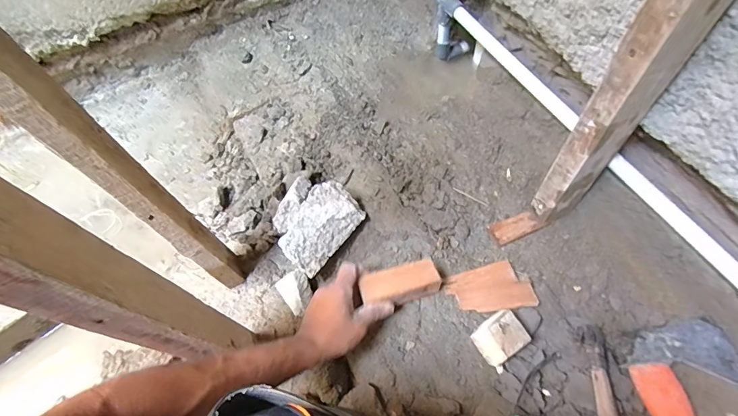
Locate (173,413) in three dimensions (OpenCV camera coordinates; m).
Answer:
(-0.173, 0.182, 0.348)

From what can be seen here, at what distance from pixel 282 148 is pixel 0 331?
555 millimetres

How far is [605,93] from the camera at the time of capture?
441 millimetres

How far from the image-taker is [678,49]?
0.380 meters

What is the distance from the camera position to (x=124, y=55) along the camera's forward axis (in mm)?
918

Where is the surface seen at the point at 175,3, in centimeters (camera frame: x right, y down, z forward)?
(-42.7, -45.0, 86.4)

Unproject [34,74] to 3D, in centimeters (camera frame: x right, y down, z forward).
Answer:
(-27.4, -10.9, 32.2)

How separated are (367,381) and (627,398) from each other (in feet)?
1.108

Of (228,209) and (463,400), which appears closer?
(463,400)

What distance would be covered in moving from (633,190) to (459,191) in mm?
261

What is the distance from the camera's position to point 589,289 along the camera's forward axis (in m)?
0.601

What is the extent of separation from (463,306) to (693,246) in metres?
0.305

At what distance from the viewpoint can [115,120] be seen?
0.925 m

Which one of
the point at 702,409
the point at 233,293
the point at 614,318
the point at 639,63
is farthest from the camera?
the point at 233,293

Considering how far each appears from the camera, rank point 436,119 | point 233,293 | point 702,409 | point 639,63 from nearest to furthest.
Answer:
point 639,63, point 702,409, point 233,293, point 436,119

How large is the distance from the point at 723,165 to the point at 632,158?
0.451ft

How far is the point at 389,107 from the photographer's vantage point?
32.32 inches

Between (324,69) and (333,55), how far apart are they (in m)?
0.053

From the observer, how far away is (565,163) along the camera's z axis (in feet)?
1.799

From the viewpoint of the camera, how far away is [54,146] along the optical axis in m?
0.346

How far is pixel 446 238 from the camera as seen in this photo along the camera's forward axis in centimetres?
65.8

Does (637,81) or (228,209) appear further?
(228,209)

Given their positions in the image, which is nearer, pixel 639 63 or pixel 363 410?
pixel 639 63
